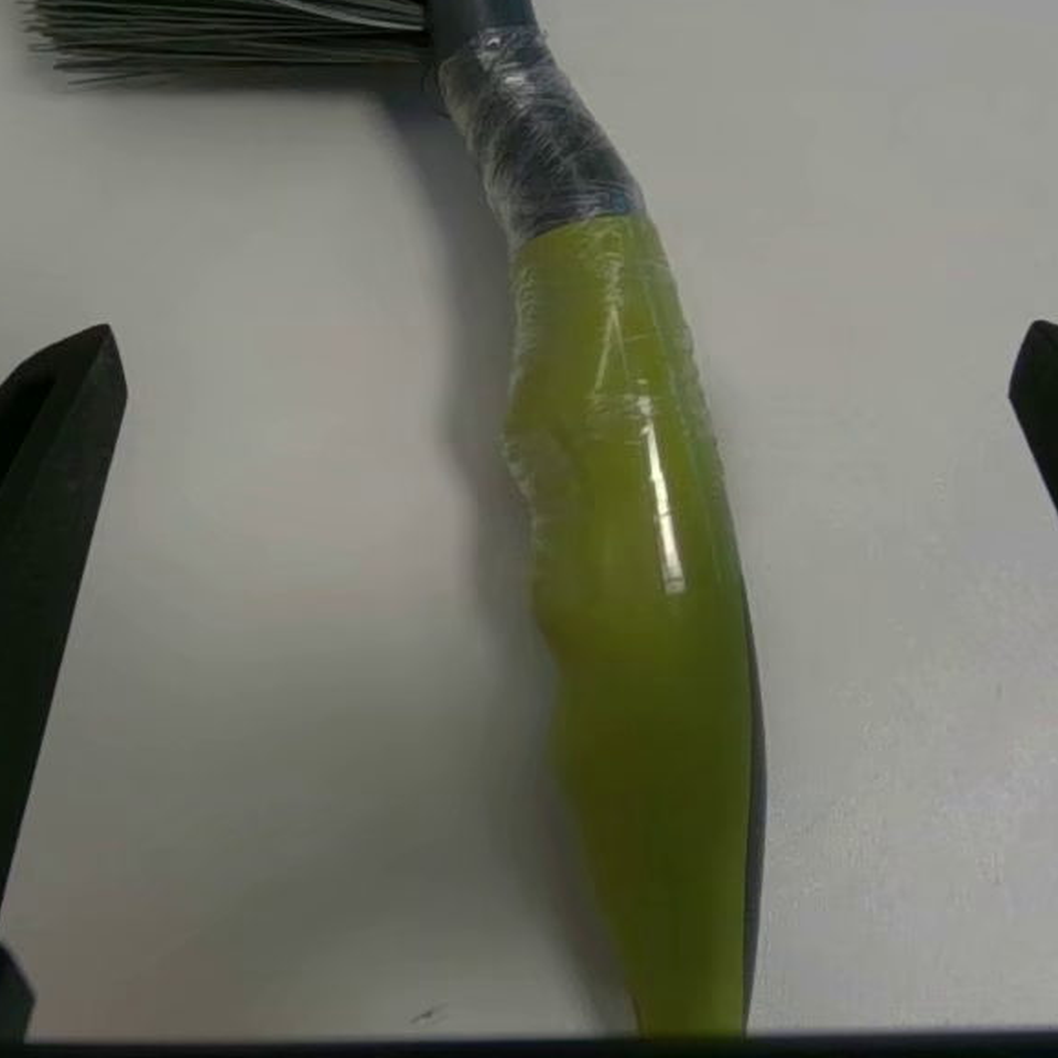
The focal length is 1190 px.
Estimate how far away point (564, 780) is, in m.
0.154
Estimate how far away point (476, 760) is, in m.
0.172
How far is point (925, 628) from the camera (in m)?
0.176
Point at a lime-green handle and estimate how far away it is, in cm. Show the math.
Position in the image: (612, 432)
Edges: (548, 642), (745, 611)
Span in the image = sqrt((745 - 548)**2 + (642 - 611)**2) = 199 px
True span ~ 2.6 cm
Distance from the camera = focal length * true span / span in the image = 1190 * 2.6 / 199 = 15.5 cm
